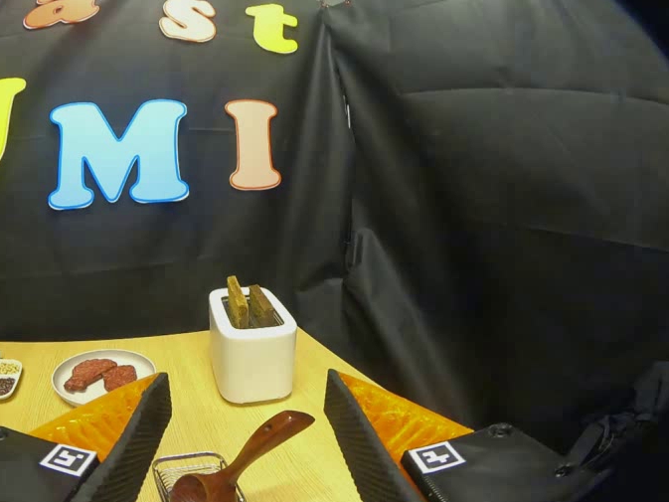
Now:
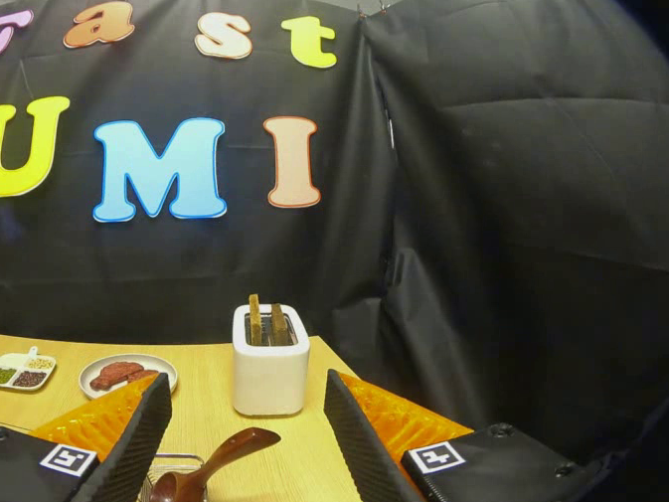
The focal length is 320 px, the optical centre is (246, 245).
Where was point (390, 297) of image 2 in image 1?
[352, 277]
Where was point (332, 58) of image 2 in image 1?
[294, 44]
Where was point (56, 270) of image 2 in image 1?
[11, 264]
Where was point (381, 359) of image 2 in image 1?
[347, 338]
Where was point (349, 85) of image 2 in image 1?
[308, 71]
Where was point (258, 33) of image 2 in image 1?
[223, 18]
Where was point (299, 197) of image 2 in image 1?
[260, 179]
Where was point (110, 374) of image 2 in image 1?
[83, 373]
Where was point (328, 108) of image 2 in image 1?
[288, 93]
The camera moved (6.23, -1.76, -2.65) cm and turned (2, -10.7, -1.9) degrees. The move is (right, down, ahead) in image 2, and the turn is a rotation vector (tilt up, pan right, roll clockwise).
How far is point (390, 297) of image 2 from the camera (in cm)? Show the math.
Match in image 1: (352, 277)
Lens distortion: too large to triangulate
Depth by eye: about 92.7 cm
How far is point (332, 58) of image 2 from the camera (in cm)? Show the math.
Match in image 1: (294, 44)
Lens distortion: too large to triangulate
Depth by eye: about 99.8 cm
